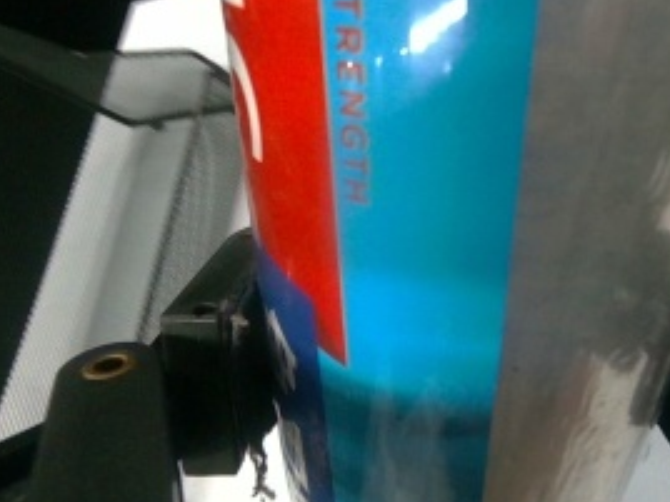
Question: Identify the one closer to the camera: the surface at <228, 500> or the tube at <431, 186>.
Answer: tube at <431, 186>

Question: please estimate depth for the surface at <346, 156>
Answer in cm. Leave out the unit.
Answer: 4.9

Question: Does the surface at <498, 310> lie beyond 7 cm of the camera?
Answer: No.

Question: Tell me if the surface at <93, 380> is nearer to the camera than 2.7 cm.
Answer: No.

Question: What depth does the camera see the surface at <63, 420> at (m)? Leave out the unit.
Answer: 0.059

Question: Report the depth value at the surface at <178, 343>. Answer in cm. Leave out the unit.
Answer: 7.1

